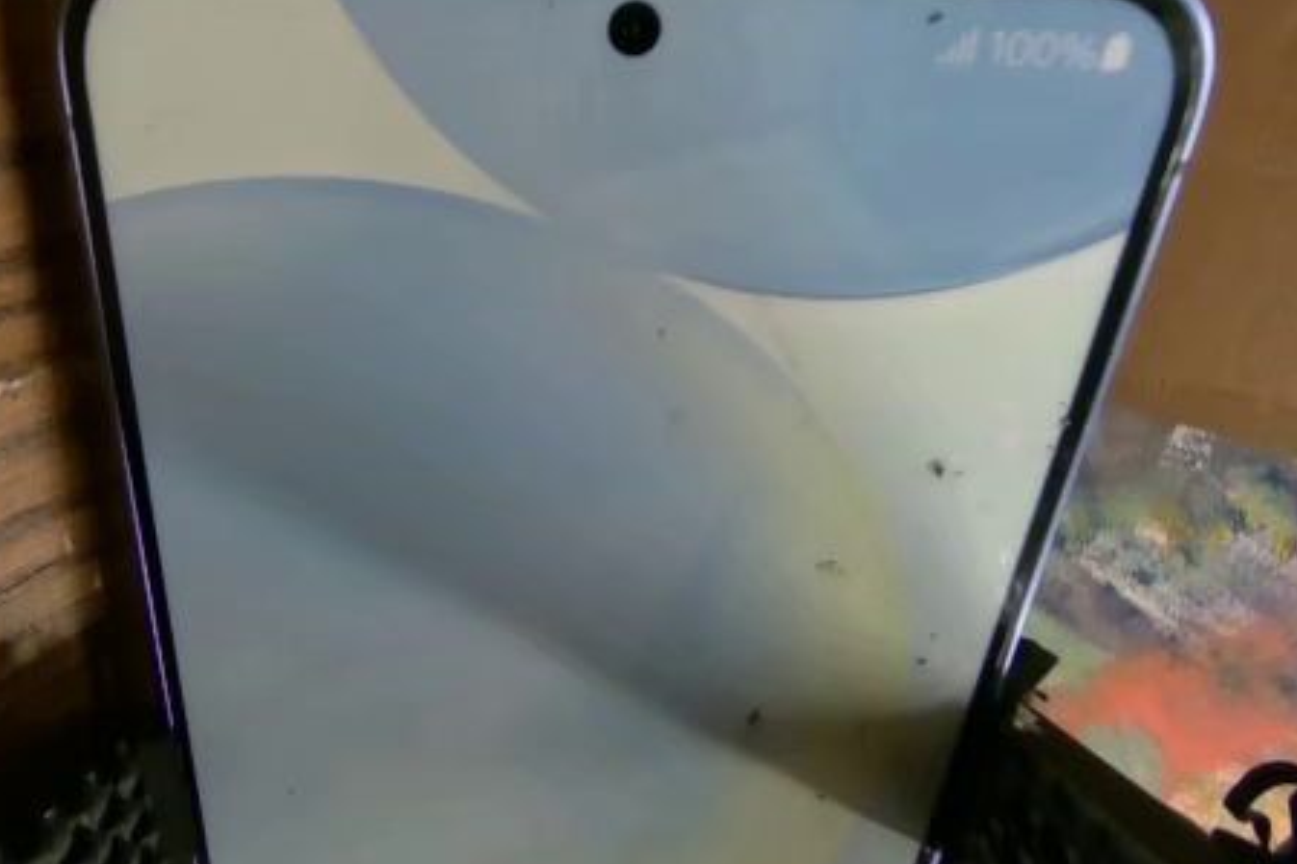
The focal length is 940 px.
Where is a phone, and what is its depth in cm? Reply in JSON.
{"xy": [625, 229], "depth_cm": 7.0}
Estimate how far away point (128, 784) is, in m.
0.093
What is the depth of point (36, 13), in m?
0.064
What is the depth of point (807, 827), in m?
0.099
